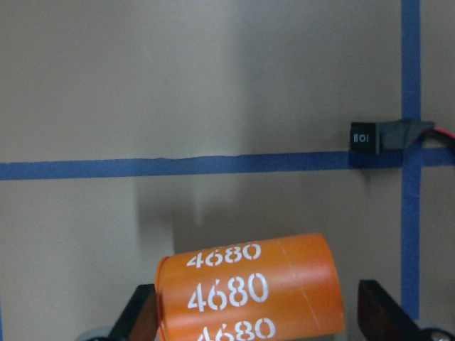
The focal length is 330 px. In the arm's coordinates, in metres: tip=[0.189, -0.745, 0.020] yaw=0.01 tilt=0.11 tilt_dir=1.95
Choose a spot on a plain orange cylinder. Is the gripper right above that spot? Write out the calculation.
Plain orange cylinder: at (272, 289)
Going straight down, the gripper lands at: (254, 289)
Offset right in the image ~ 0.007 m
Offset up in the image ~ 0.008 m
Image right, in the arm's axes = (cos(yaw), sin(yaw)) = (cos(0.01), sin(0.01)) = (1.000, 0.010)
Image up, in the arm's axes = (-sin(yaw), cos(yaw)) = (-0.010, 1.000)
Move = offset right * image right + offset up * image up = 0.007 * (1.000, 0.010) + 0.008 * (-0.010, 1.000) = (0.007, 0.008) m
Goal = tip + move = (0.189, -0.745) + (0.007, 0.008) = (0.196, -0.737) m
Distance to move = sqrt(0.007**2 + 0.008**2) = 0.011 m
Lined up (within 0.02 m)? 0.011 < 0.02, so yes
